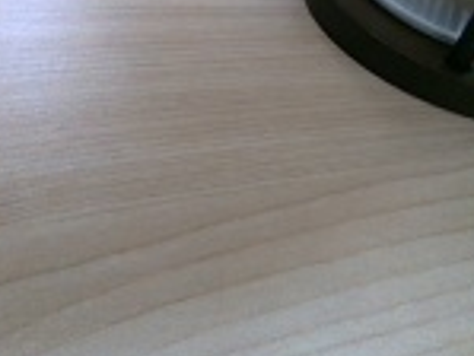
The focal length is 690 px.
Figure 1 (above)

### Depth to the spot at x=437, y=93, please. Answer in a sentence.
Its depth is about 8.9 in.

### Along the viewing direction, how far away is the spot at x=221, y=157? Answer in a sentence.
It's roughly 7.3 in from the lens.

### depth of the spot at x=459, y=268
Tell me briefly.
7.2 in, roughly.

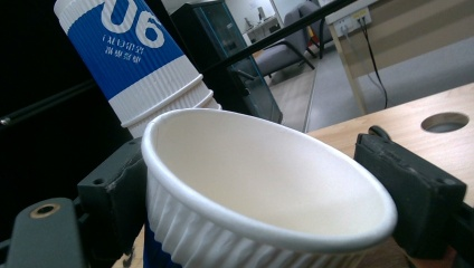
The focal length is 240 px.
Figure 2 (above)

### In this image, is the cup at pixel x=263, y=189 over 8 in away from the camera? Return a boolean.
False

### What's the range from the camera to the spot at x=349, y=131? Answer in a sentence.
That's 16.7 in.

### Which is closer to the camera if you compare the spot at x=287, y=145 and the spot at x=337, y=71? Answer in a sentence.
It's the spot at x=287, y=145.

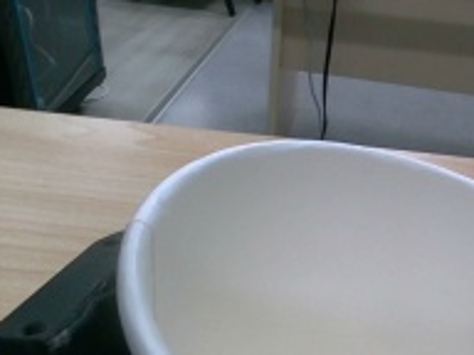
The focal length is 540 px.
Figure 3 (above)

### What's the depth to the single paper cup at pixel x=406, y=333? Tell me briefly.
About 4.0 in from the camera.

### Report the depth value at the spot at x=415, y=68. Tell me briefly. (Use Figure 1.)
Around 8.9 in.

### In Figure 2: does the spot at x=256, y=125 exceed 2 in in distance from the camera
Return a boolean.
True

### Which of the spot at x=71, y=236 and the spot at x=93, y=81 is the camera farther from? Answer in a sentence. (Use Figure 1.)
The spot at x=93, y=81 is further.

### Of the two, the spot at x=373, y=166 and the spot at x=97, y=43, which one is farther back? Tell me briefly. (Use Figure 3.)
Probably the spot at x=97, y=43.

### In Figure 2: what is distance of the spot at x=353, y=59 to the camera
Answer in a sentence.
Its depth is about 53.9 in.

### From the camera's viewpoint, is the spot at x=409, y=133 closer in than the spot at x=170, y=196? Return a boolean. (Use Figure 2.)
False

